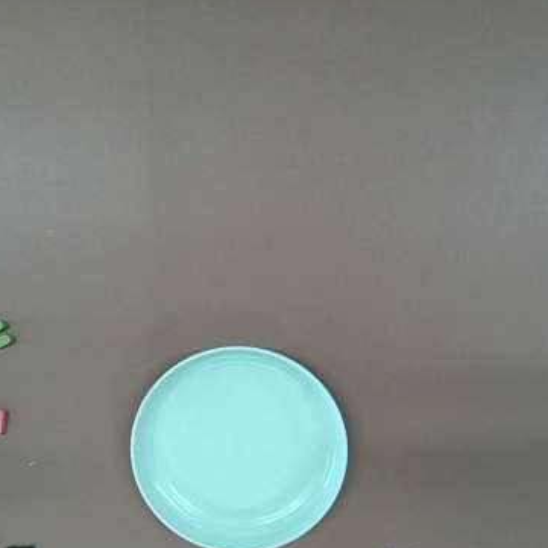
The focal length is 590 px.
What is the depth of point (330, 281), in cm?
52.9
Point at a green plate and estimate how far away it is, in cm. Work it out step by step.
Pixel: (239, 448)
Opposite edges: (131, 450), (348, 450)
Apparent span = 348 - 131 = 217 px
Real span ≈ 19.9 cm
Depth = focal length × real span / apparent span = 590 × 19.9 / 217 = 54.1 cm
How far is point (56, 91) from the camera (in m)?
0.51
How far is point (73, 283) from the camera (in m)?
0.54
